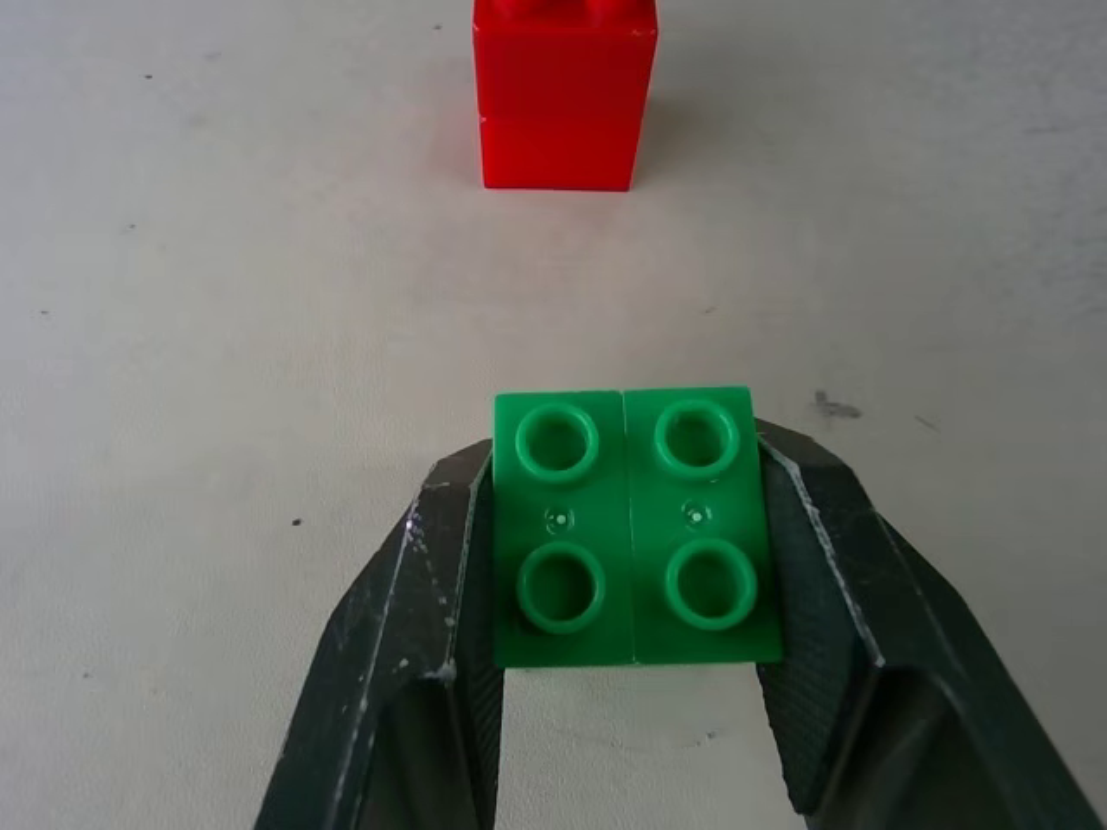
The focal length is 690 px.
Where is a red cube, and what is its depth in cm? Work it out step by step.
Pixel: (563, 64)
Opposite edges: (478, 95), (646, 95)
Size in the image = 646 - 478 = 168 px
True size ≈ 3.2 cm
Distance = focal length * true size / size in the image = 690 * 3.2 / 168 = 13.1 cm
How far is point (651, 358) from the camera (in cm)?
12.8
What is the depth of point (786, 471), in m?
0.078
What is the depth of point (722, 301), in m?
0.134
